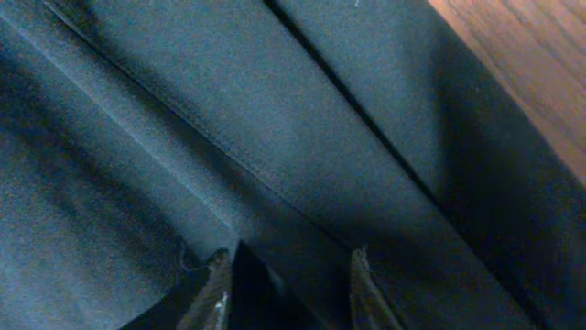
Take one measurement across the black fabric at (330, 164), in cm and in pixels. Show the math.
True span ~ 16.4 cm
Opposite edges: (88, 164), (560, 165)
Span in pixels = sqrt((560 - 88)**2 + (165 - 164)**2) = 472 px
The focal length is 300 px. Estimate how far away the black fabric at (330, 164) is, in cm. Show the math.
Distance = focal length * true span / span in pixels = 300 * 16.4 / 472 = 10.4 cm
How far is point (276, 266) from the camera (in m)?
0.098
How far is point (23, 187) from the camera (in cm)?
10.1
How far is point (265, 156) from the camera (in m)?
0.103
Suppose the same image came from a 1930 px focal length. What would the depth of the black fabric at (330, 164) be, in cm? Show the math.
Distance = focal length * true span / span in pixels = 1930 * 16.4 / 472 = 67.1 cm
